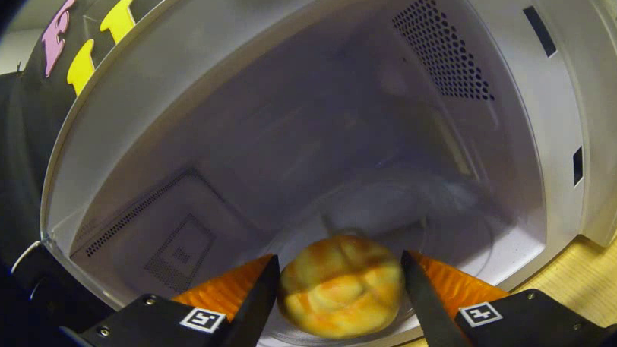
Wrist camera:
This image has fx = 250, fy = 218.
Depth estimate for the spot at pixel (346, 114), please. 24.9 cm
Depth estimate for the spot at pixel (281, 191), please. 30.2 cm
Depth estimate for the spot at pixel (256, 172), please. 29.5 cm
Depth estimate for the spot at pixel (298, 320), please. 10.7 cm
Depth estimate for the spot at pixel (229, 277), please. 11.1 cm
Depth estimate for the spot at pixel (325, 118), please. 25.3 cm
